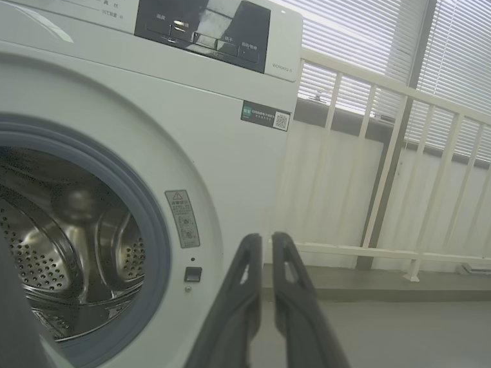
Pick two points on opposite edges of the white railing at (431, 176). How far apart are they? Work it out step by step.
Real size ≈ 92.9 cm
Edge pixels: (403, 264), (456, 103)
Apparent size = √((456 − 403)² + (264 − 103)²) = 169 px
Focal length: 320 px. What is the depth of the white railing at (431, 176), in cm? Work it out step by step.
Distance from the camera = focal length × real size ÷ apparent size = 320 × 92.9 ÷ 169 = 175.9 cm
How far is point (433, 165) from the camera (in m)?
1.808
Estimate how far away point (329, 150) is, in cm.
157.4
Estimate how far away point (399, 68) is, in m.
1.639
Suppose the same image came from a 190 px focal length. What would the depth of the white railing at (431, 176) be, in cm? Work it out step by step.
Distance from the camera = focal length × real size ÷ apparent size = 190 × 92.9 ÷ 169 = 104.4 cm
